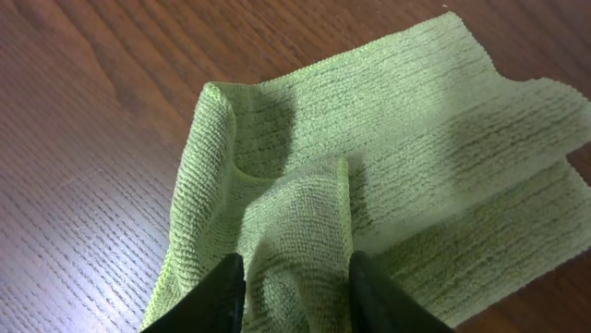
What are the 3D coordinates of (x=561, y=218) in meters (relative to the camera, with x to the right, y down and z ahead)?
(0.139, 0.028, 0.153)

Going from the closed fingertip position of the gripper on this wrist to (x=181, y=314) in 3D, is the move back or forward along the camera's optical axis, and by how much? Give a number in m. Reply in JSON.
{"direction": "back", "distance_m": 0.036}

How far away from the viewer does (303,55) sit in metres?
0.182

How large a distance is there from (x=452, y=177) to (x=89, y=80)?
21.1cm

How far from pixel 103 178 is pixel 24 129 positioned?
0.056m

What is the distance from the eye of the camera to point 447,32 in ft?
0.602

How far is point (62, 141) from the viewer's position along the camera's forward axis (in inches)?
6.76

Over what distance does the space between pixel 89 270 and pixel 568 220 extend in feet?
0.837

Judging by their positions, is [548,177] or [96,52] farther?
[96,52]

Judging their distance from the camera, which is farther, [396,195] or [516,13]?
[516,13]

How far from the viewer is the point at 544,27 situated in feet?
0.613

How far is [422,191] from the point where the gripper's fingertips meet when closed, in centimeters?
8.8

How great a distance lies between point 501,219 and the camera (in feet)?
0.502

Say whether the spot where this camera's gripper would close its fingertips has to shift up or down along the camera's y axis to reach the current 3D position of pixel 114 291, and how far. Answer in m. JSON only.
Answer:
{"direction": "down", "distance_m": 0.034}

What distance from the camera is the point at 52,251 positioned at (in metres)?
0.163

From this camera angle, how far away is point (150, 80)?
0.583ft

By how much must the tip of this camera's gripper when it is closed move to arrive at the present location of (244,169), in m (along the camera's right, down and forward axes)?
(-0.026, -0.032, 0.070)

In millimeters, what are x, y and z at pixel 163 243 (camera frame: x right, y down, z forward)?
(-71, 43, 165)

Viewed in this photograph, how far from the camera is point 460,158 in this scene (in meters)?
0.152

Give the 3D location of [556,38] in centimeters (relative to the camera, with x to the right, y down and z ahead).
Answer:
(16.5, -7.9, 18.6)

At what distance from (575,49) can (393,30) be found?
0.114m

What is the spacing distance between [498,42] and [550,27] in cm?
3.6

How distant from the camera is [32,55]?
0.586 feet

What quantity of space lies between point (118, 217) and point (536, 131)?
0.735ft

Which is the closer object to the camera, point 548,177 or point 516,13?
point 548,177
